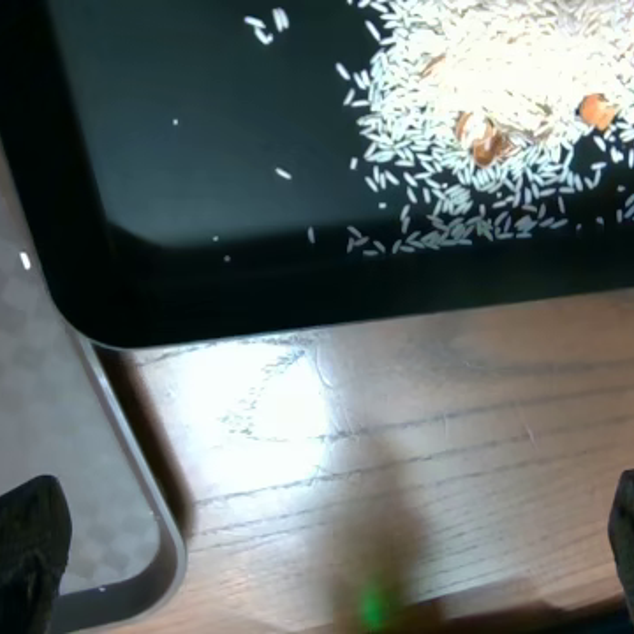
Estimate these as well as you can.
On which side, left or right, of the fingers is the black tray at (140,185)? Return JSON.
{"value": "left"}

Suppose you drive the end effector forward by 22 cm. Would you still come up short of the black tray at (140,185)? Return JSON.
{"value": false}

